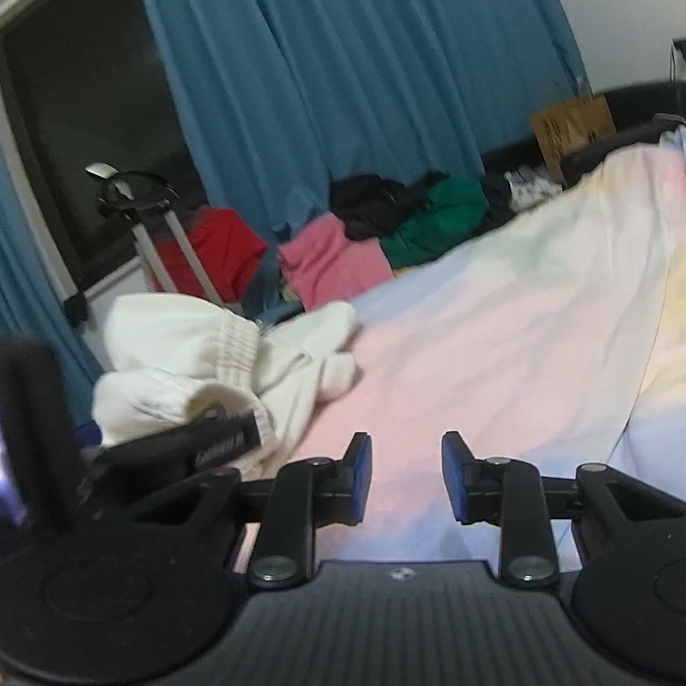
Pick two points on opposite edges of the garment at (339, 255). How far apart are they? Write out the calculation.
True size ~ 27.9 cm
Edges: (288, 281), (374, 239)
Apparent size = sqrt((374 - 288)**2 + (281 - 239)**2) = 96 px
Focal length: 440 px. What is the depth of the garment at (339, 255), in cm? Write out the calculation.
Depth = focal length * true size / apparent size = 440 * 27.9 / 96 = 127.9 cm
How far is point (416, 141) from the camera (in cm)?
145.7
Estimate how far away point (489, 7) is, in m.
1.293
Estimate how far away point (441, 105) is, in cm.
142.0
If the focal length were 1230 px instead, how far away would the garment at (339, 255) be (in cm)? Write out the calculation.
Depth = focal length * true size / apparent size = 1230 * 27.9 / 96 = 357.5 cm
